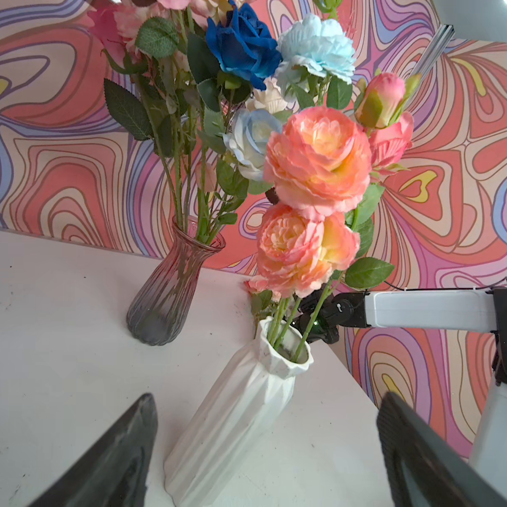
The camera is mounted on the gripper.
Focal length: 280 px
- If the lens is focused on the pink tulip bud @ [385, 90], should I tell the photographer to turn the focus nearer or farther to sharpen the white vase @ [249, 395]?
- Farther.
- To tow the pink tulip bud @ [385, 90] toward the nearer side edge of the picture, do you pull it left?
- No.
- With the photo rotated by two full turns, is the white vase @ [249, 395] to the right or left of the pink tulip bud @ [385, 90]?
- Left.
